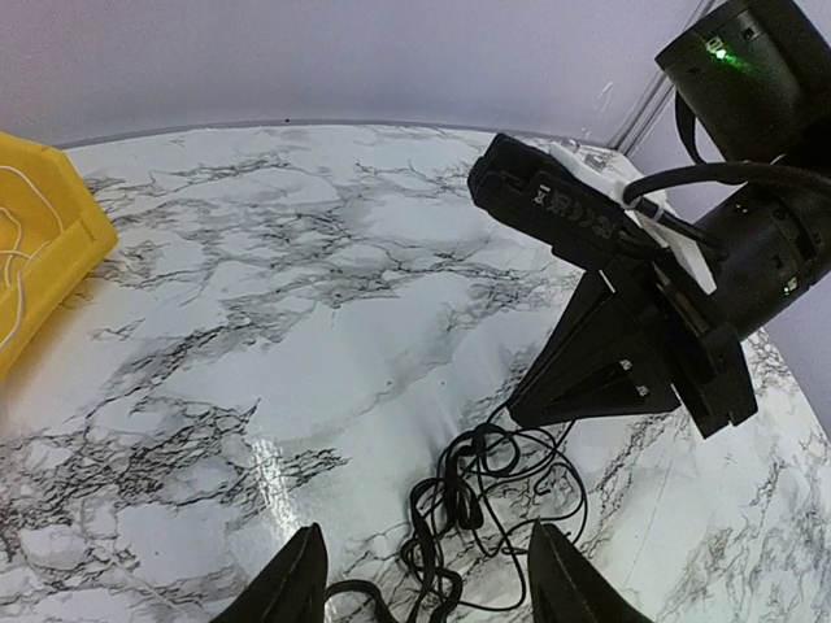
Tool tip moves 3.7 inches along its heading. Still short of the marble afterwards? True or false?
true
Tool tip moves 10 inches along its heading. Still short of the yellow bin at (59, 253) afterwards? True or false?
false
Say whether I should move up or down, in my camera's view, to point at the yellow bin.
up
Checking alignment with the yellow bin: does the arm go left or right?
left
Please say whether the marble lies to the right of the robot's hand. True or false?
false
